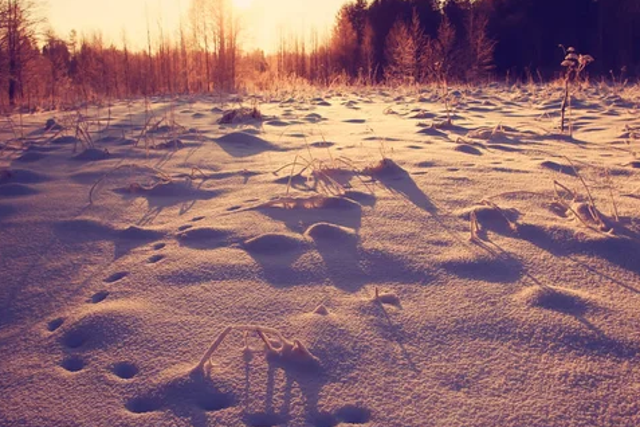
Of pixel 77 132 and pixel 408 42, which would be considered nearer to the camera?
pixel 77 132

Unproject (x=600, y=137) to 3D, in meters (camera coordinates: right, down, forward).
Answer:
(2.15, -0.58, 3.46)

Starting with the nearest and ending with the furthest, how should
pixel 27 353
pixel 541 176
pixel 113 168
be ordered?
1. pixel 27 353
2. pixel 541 176
3. pixel 113 168

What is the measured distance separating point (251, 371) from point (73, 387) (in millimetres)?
382

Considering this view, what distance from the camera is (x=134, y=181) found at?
2564mm

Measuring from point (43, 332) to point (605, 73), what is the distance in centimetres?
2036

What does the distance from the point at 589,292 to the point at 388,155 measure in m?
1.77

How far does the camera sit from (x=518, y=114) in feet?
16.9

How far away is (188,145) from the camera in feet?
11.6

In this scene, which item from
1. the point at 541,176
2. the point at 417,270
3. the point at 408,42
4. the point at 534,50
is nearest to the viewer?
the point at 417,270

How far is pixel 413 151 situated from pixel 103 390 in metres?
2.42

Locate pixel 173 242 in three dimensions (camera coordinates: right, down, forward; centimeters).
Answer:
(-54, 11, 176)

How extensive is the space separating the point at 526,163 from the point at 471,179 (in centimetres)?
53

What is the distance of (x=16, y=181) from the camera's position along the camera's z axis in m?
2.60

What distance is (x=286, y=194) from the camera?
2.20 meters

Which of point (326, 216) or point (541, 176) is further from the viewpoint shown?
point (541, 176)

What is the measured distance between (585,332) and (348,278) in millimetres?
656

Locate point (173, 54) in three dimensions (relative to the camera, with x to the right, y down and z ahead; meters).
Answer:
(-5.49, -6.00, 17.87)

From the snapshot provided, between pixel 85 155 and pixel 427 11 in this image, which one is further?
pixel 427 11

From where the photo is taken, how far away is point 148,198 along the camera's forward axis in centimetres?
232

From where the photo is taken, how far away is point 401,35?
15.8m

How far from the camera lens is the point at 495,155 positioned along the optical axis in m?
2.88

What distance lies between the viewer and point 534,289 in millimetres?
1288
